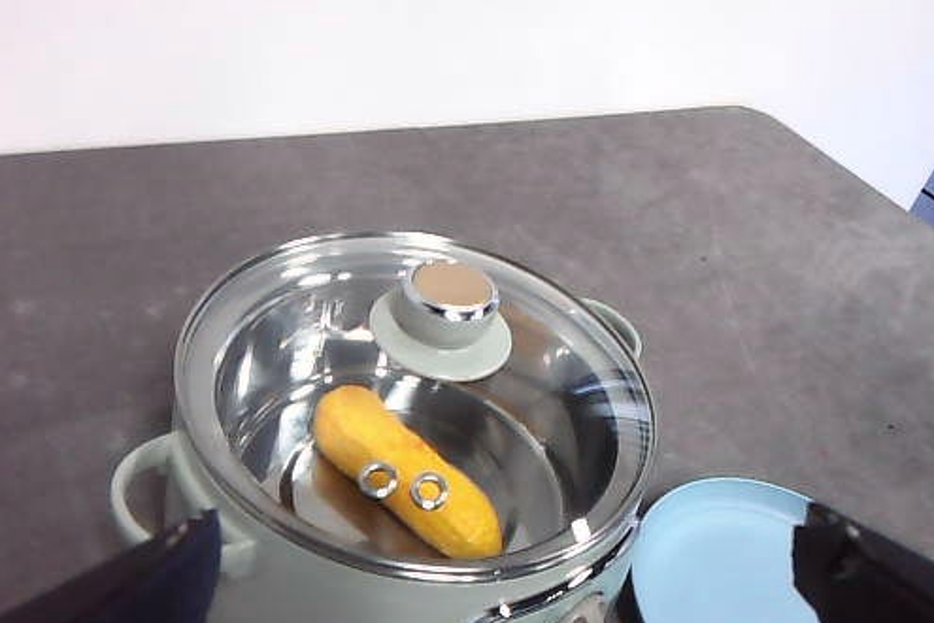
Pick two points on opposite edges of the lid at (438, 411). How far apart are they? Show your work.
True size ≈ 23.9 cm
Opposite edges: (179, 338), (646, 471)
Size in pixels = √((646 - 179)² + (471 - 338)²) = 486 px
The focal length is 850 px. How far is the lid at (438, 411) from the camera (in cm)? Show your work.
Distance = focal length · true size / size in pixels = 850 · 23.9 / 486 = 41.8 cm
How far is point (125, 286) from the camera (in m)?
0.638
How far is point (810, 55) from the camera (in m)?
1.213
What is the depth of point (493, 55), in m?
0.924
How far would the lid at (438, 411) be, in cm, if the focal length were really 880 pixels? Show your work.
Distance = focal length · true size / size in pixels = 880 · 23.9 / 486 = 43.3 cm
